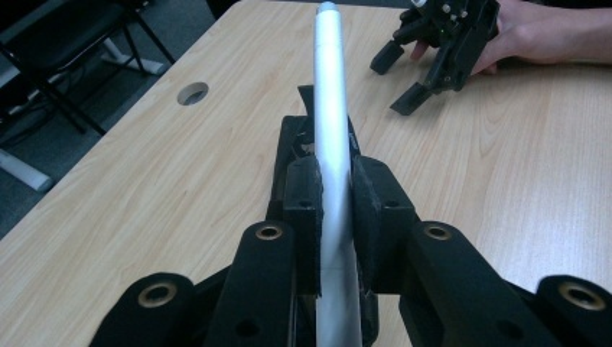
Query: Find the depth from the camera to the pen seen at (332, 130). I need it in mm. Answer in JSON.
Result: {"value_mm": 116}
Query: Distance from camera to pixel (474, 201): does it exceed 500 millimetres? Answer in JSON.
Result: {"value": false}
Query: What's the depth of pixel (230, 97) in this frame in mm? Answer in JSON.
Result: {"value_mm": 436}
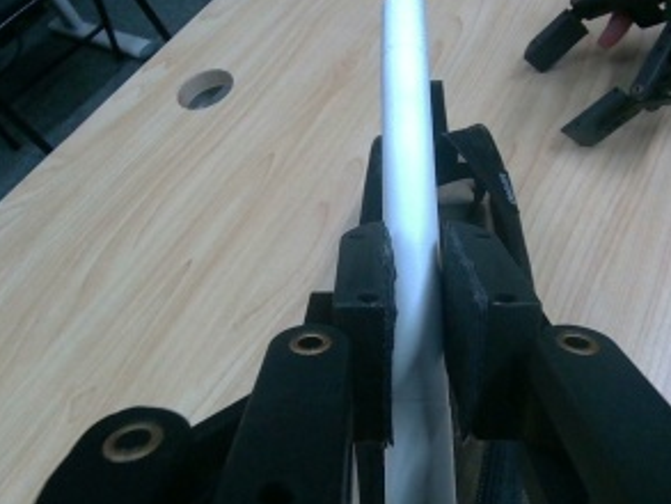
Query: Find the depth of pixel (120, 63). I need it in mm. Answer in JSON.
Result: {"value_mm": 1571}
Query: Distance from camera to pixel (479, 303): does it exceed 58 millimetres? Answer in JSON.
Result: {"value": true}
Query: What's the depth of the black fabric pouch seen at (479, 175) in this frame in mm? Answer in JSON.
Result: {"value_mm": 228}
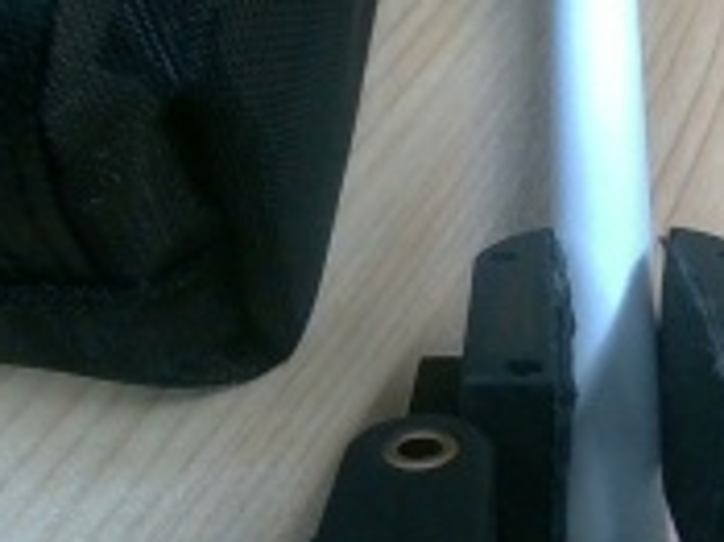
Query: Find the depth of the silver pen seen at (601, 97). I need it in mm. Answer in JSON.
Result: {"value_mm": 113}
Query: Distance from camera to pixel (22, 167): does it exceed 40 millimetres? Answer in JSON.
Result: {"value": true}
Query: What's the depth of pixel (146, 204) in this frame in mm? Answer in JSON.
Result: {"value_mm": 90}
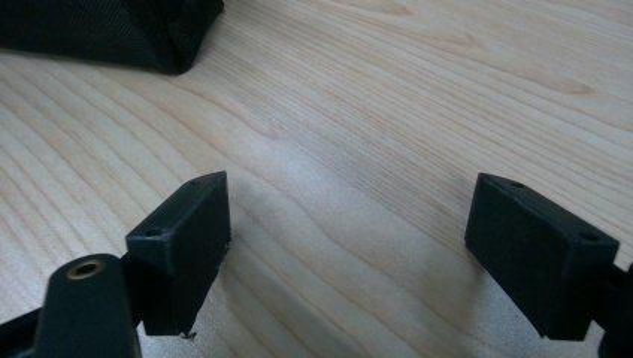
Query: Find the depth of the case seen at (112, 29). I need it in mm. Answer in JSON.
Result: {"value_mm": 116}
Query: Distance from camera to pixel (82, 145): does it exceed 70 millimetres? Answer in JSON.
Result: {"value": true}
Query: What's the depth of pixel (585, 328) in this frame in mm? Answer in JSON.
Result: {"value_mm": 61}
